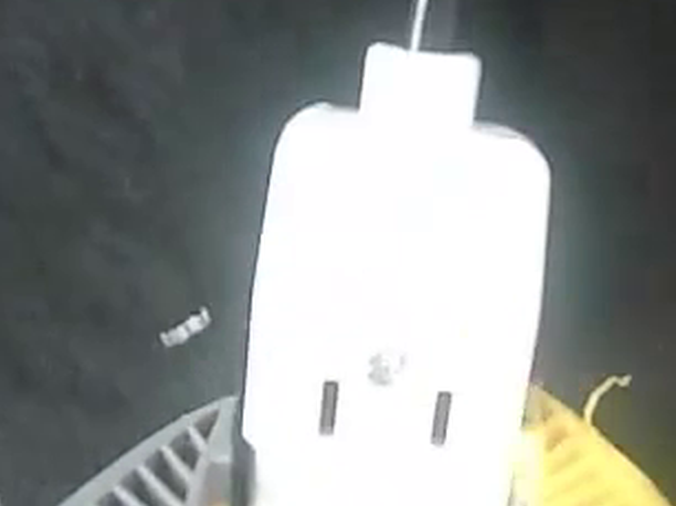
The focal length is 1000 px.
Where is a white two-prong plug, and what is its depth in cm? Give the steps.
Pixel: (398, 275)
Edge pixels: (253, 294), (535, 329)
Size in the image = sqrt((535 - 253)**2 + (329 - 294)**2) = 284 px
Actual size ~ 3.2 cm
Distance = focal length * actual size / size in the image = 1000 * 3.2 / 284 = 11.3 cm
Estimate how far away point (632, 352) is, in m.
0.125
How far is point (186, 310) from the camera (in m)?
0.131
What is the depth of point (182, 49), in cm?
11.8
